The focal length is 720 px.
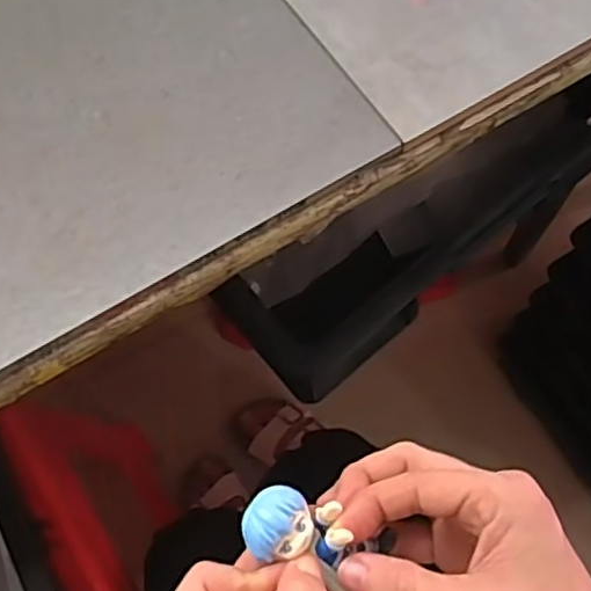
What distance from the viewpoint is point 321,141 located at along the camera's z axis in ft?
1.22

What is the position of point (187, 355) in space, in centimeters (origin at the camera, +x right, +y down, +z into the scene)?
(-15.7, 8.6, 105.6)

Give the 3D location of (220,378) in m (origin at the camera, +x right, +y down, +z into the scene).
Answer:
(-0.110, 0.121, 1.066)

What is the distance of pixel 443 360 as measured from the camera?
3.424 ft

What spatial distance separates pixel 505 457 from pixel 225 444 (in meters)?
0.40

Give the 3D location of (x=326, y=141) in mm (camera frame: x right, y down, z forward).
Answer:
(16, -79, 372)

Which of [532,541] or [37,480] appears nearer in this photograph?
[532,541]

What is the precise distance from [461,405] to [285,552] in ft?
2.65

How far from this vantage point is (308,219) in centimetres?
36.9

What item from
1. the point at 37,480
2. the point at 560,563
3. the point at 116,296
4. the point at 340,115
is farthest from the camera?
the point at 37,480

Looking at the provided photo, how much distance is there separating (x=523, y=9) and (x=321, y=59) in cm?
11.8

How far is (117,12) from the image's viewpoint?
0.41m

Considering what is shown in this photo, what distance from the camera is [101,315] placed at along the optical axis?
34.1cm

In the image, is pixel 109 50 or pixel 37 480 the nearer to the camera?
pixel 109 50

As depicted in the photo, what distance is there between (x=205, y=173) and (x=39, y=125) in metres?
0.09

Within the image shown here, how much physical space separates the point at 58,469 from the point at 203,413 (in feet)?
1.48

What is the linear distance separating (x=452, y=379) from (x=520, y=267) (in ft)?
0.75

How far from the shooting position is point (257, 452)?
1.03m

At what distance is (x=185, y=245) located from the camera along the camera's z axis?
35.1 cm

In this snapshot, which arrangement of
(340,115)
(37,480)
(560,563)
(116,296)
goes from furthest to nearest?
(37,480) > (340,115) > (116,296) > (560,563)

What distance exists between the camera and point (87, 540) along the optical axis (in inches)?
23.30

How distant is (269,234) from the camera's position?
362mm
